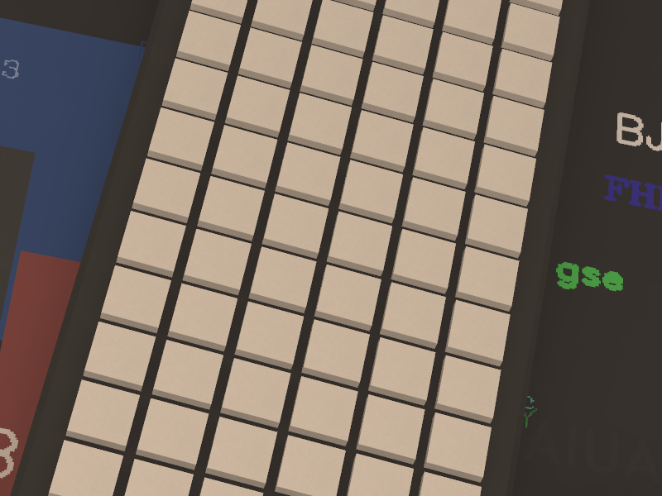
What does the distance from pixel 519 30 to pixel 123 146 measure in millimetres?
134

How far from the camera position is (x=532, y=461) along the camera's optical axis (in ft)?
2.145

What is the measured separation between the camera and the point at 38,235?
2.169 feet

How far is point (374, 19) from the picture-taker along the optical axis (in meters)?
0.712

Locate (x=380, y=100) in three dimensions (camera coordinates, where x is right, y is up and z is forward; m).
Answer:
(0.015, 0.044, 0.692)

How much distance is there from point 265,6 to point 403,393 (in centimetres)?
13.6

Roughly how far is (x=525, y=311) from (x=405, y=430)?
0.190ft

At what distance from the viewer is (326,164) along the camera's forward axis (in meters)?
0.674

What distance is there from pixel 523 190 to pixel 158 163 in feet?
0.355

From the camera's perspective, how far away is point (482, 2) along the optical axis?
0.721m

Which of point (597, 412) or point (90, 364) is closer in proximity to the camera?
point (90, 364)

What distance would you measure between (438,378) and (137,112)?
11.8 centimetres

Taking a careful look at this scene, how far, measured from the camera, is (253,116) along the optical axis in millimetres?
678

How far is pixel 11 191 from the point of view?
66.7cm

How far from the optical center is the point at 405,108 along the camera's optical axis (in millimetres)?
692

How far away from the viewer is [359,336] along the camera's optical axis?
2.114ft

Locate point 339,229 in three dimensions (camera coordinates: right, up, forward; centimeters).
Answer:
(0.2, 0.5, 66.3)

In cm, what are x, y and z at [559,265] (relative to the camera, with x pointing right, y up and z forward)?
(6.8, -0.5, 69.3)

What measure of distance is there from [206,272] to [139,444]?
2.30 inches
